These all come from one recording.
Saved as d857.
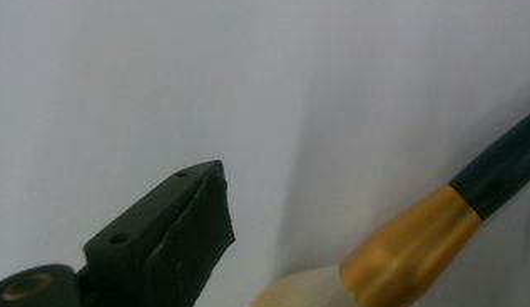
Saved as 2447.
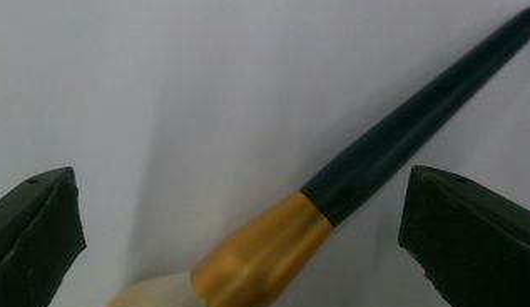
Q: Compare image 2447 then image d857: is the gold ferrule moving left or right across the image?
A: Right
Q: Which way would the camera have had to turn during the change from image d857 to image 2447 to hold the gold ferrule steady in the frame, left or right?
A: Left
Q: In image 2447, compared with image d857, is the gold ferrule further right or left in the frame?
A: Left
